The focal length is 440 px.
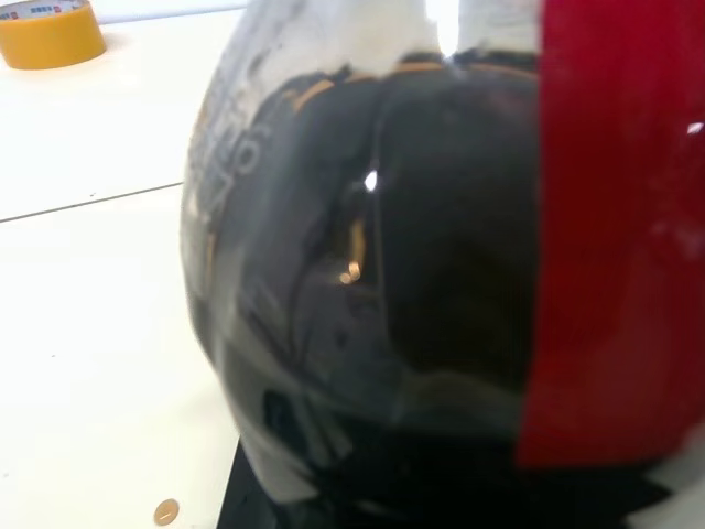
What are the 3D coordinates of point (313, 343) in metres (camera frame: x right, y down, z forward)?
(-0.008, 0.016, 0.091)

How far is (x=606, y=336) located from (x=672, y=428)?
0.022 meters

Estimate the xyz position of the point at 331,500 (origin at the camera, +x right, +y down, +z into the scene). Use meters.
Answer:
(-0.004, 0.041, 0.075)

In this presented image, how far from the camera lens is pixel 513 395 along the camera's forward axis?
9.1 centimetres

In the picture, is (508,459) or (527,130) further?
(527,130)

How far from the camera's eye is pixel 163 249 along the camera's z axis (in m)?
0.227

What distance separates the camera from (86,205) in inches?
10.17

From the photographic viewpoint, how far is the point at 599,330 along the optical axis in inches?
4.02

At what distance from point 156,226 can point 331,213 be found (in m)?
0.162

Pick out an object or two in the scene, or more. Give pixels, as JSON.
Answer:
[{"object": "red label", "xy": [607, 220]}, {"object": "bottle", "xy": [375, 276]}]

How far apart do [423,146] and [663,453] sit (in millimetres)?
98

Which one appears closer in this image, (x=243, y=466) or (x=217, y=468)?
(x=243, y=466)

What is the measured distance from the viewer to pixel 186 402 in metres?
0.161

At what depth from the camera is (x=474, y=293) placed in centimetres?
10.5

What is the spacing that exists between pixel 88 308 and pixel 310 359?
0.156 metres

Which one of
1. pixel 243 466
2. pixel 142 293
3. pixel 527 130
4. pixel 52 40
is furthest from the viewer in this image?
pixel 52 40

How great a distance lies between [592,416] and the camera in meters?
0.093

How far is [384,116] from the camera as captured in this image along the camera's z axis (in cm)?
14.5
